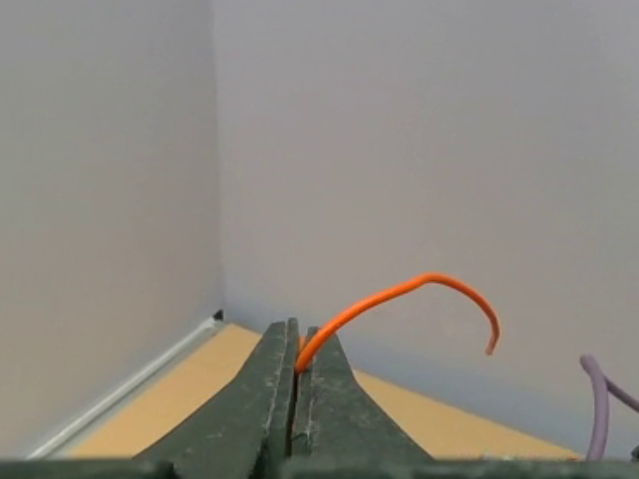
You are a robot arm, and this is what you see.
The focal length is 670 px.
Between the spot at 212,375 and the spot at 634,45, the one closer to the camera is the spot at 634,45.
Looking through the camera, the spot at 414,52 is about 74.5 cm away.
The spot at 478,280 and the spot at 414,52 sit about 27.9 cm from each other.
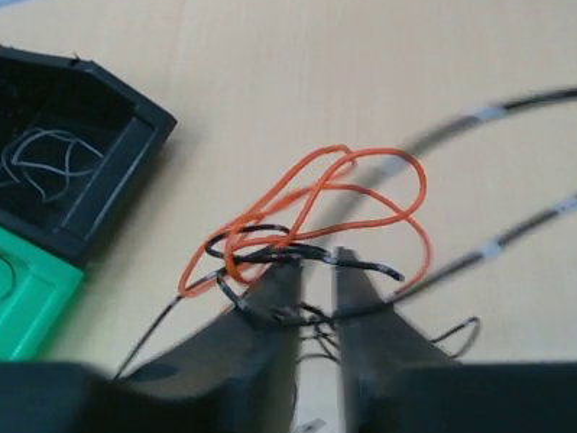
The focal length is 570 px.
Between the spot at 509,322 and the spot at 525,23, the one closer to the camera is the spot at 509,322.
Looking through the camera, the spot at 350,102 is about 39.5 cm away.
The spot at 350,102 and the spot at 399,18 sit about 8.2 cm from each other.
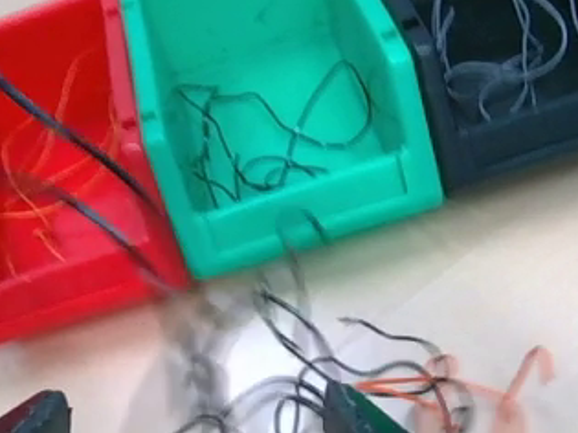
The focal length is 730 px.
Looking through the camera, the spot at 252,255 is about 33.4 cm away.
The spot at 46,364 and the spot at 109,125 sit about 16.0 cm from each other.
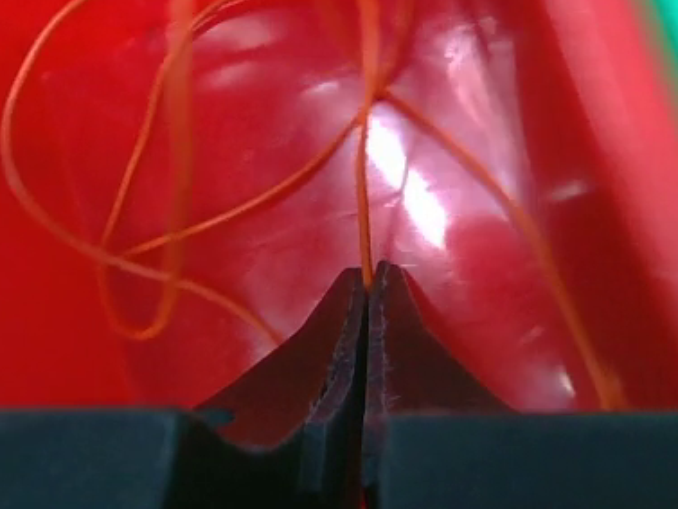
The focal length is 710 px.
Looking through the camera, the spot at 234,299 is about 18.9 cm away.
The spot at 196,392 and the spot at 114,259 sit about 4.2 cm from each other.
